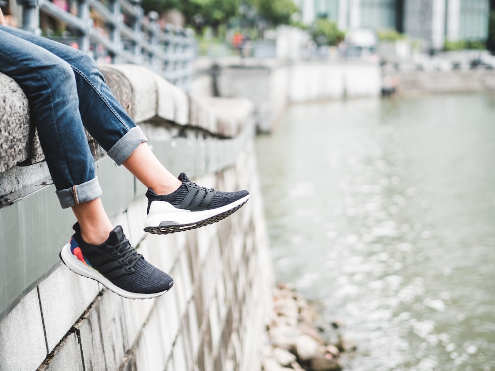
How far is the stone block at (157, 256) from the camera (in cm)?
280.7
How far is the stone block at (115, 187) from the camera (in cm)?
225.0
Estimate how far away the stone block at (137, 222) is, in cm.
258.6
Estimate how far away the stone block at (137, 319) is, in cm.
236.1
